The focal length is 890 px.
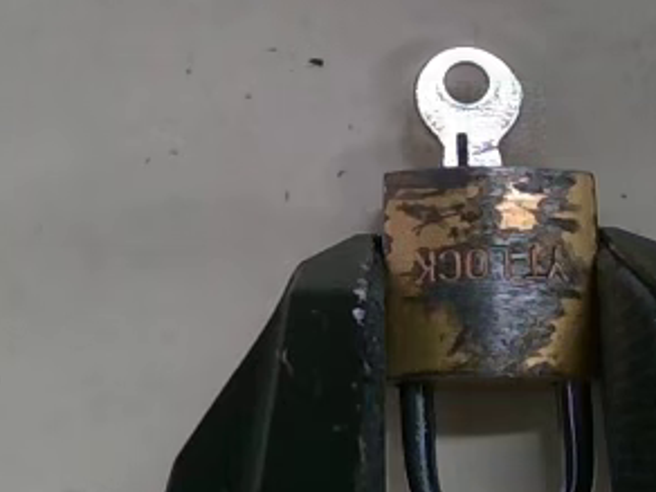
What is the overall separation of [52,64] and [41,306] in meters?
0.031

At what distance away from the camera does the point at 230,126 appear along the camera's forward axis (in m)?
0.110

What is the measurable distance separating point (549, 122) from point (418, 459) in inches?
1.73

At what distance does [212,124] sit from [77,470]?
0.043 m

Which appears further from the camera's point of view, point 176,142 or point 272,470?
point 176,142

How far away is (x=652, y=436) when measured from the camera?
2.89 inches

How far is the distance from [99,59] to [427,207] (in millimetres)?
48

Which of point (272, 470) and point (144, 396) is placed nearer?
point (272, 470)

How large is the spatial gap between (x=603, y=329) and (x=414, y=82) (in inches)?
1.55

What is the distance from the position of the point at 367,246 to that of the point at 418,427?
0.064ft

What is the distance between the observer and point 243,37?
0.112m

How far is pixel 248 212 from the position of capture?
10.8 cm

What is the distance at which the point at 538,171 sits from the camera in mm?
92

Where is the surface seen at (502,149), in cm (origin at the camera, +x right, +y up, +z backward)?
(2.0, 1.1, -10.0)

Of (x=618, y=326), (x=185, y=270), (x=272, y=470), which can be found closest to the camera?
(x=272, y=470)

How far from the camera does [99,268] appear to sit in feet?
0.349

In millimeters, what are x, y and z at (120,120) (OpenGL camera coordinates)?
(-25, 16, -111)

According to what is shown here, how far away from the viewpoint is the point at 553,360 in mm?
90

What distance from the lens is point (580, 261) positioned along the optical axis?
0.298 ft

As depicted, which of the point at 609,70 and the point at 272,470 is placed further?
the point at 609,70

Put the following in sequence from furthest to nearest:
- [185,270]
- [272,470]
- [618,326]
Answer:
[185,270] → [618,326] → [272,470]

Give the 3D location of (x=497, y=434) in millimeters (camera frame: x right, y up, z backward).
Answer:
(18, -20, -96)

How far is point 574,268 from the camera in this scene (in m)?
0.091
